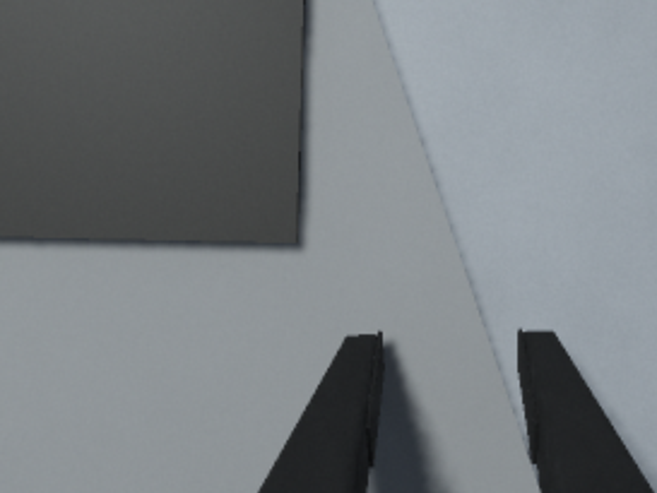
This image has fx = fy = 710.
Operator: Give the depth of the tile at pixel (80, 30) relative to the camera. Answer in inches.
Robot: 5.5 in
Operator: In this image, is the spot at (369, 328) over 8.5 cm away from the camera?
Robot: Yes
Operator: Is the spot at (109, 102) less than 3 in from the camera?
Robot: No
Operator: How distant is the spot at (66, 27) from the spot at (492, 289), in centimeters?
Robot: 9.5 cm
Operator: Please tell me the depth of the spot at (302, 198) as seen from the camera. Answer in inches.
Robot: 5.5 in
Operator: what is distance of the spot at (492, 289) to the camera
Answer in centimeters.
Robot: 14.0 cm
